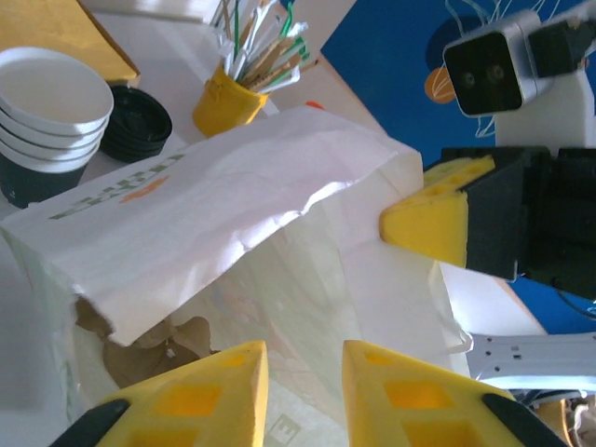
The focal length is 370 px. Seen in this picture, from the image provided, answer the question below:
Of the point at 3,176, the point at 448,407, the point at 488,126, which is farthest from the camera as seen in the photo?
the point at 488,126

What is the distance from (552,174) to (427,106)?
537 mm

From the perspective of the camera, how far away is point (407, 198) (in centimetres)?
16.9

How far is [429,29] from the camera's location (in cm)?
62.0

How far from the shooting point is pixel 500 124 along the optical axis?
0.644 ft

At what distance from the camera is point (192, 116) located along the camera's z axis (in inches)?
24.30

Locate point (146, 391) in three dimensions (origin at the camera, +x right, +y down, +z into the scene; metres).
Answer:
(-0.028, 0.031, 0.067)

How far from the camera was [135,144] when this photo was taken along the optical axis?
1.505 ft

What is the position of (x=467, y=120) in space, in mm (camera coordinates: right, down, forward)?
(292, -178, 631)

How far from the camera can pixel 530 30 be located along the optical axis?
6.47 inches

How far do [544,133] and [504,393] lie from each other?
16.4 cm

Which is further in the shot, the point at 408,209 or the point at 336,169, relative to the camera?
the point at 408,209

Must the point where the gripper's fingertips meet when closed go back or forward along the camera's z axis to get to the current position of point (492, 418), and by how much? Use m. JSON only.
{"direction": "back", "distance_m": 0.037}

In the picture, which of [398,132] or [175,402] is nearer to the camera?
[175,402]

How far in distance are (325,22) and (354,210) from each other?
683mm

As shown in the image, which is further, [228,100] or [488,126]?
[488,126]

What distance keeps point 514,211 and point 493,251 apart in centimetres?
2.1

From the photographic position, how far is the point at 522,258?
0.176 meters

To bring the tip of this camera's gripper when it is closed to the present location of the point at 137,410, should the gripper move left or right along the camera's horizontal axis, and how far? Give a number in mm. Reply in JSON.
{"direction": "left", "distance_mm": 28}

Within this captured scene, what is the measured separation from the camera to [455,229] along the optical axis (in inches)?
6.25

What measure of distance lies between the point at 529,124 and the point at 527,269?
0.242 ft

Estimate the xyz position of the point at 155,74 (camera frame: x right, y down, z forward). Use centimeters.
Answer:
(-24.6, -25.5, 62.3)

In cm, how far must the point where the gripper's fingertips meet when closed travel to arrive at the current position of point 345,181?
6.7

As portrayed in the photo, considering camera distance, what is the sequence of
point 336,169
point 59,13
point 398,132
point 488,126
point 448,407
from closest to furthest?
point 448,407 < point 336,169 < point 59,13 < point 488,126 < point 398,132

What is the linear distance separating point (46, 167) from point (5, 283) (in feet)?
0.402

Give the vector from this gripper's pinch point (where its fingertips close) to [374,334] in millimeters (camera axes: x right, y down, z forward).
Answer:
(36, 20, 87)

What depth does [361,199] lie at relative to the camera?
16.4 centimetres
